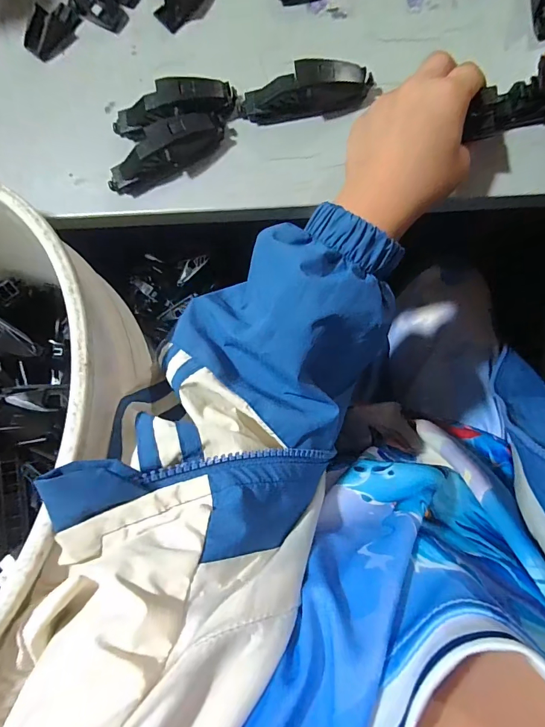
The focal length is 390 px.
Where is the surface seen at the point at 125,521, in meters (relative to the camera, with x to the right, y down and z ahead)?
(-0.058, 0.062, 0.152)

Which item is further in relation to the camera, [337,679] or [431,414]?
[431,414]

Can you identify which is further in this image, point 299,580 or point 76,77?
point 76,77

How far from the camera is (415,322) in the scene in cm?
39.5

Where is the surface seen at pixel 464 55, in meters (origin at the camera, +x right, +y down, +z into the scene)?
(0.117, -0.187, 0.235)

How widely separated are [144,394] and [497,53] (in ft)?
0.948

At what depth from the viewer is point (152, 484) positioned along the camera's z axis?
0.513 ft

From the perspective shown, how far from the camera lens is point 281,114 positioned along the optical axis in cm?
24.2

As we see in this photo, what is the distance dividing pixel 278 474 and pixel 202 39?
0.282m

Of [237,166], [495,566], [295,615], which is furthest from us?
[237,166]

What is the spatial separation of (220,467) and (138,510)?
36 millimetres

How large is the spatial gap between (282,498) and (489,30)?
299 millimetres

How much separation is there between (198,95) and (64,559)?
0.843 feet

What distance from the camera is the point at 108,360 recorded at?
0.207 meters

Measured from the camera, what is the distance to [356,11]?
0.248 meters

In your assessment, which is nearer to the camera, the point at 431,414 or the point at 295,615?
the point at 295,615

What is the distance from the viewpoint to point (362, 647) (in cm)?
11.8

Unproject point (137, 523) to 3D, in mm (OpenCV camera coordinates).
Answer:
(-53, 63, 153)

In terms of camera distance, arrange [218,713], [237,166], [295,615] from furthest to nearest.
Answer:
1. [237,166]
2. [295,615]
3. [218,713]

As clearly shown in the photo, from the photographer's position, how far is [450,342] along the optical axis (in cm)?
37.4

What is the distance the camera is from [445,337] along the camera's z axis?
1.233 feet

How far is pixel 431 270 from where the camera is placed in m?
0.389

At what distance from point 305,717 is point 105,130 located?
0.322 metres
